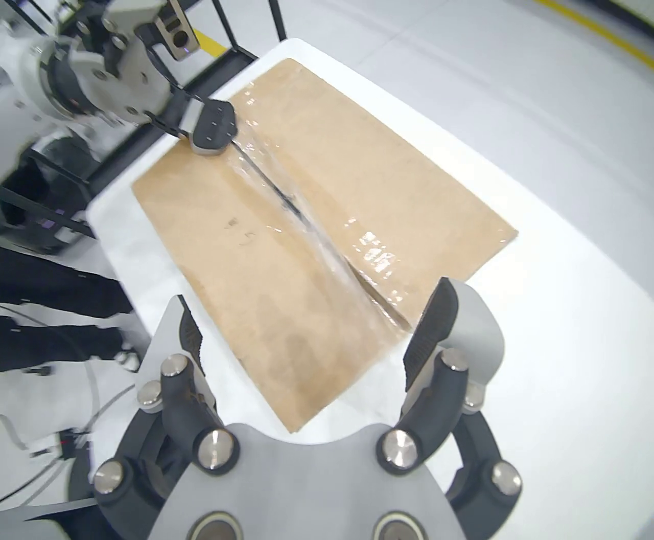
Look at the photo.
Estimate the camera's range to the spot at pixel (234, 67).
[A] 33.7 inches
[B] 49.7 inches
A
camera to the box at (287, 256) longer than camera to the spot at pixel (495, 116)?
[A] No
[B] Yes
A
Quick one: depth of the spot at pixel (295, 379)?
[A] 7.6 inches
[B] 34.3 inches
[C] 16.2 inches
A
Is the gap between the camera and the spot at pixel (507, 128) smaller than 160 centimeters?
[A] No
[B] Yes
B
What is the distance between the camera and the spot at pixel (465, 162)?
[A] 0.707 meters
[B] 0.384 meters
B
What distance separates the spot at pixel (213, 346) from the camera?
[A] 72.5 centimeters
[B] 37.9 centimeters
B
